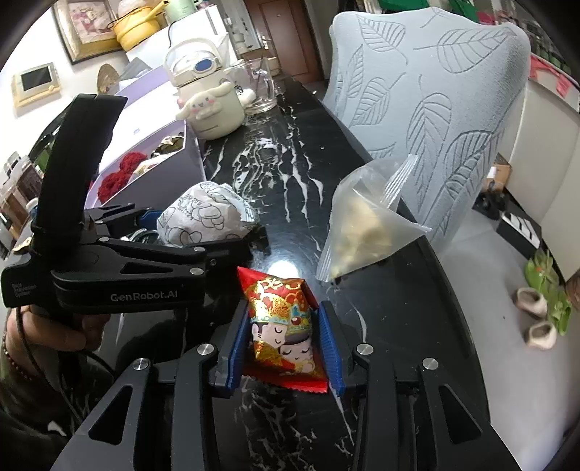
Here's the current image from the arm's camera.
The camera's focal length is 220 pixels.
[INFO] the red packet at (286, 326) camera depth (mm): 97
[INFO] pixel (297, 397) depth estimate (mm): 103
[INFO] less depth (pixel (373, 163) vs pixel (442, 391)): pixel (442, 391)
